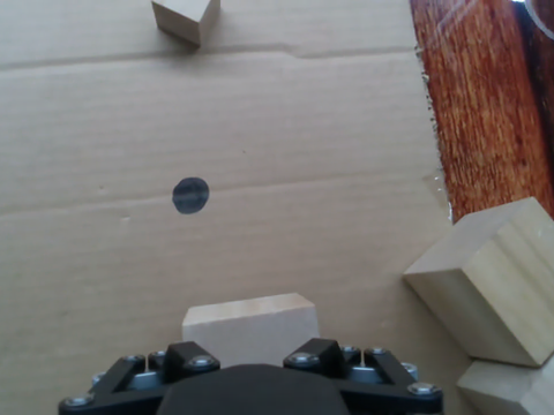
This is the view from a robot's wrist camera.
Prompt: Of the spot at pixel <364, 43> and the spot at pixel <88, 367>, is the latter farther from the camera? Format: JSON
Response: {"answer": false}

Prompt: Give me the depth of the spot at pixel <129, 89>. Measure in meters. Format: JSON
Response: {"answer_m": 0.312}

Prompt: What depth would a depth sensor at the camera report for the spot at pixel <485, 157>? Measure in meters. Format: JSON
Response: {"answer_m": 0.336}

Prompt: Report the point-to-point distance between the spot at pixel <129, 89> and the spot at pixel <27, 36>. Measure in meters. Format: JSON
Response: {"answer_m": 0.070}

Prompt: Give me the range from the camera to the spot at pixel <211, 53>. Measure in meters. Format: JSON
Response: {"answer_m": 0.321}

